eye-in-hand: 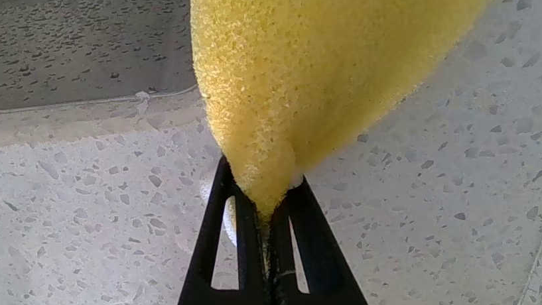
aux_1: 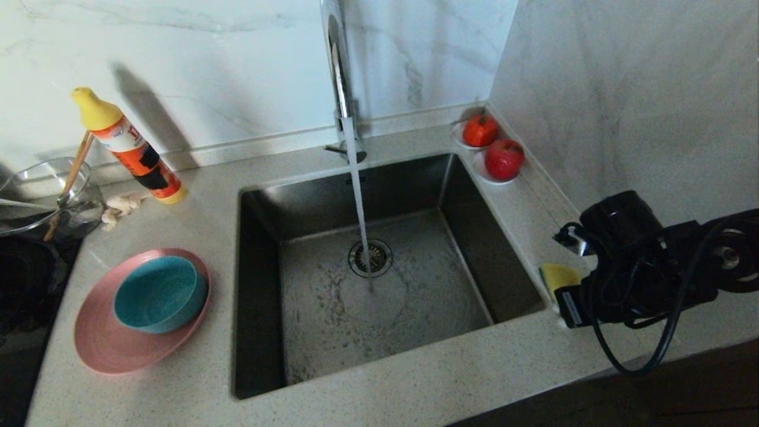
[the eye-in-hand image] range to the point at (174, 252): 14.7 centimetres
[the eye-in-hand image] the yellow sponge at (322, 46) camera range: 8.9 centimetres
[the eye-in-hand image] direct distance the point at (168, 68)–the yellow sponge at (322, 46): 7.8 centimetres
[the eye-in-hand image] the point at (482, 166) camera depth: 14.1 centimetres
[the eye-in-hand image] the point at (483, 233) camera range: 15.4 centimetres
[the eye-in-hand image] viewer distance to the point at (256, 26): 8.6 centimetres
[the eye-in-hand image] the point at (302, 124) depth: 9.7 centimetres
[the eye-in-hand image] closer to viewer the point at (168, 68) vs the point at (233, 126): the point at (233, 126)
